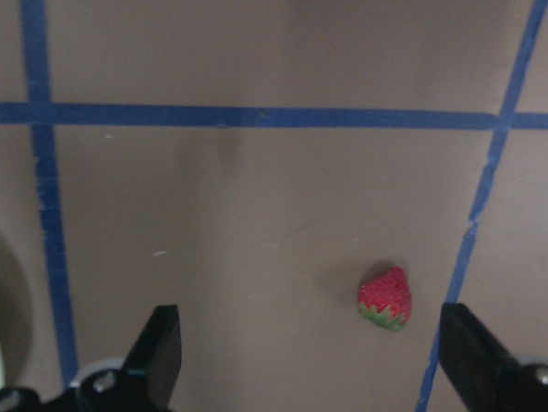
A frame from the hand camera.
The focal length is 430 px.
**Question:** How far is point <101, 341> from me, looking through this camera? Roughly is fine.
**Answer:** ~24 centimeters.

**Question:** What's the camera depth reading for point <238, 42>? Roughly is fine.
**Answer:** ~20 centimeters.

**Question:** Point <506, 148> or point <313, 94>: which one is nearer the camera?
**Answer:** Point <313, 94>.

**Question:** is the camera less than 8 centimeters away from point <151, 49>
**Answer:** No.

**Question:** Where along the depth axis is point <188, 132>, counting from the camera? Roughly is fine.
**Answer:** ~21 centimeters.

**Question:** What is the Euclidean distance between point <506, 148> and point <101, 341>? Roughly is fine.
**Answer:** ~26 centimeters.

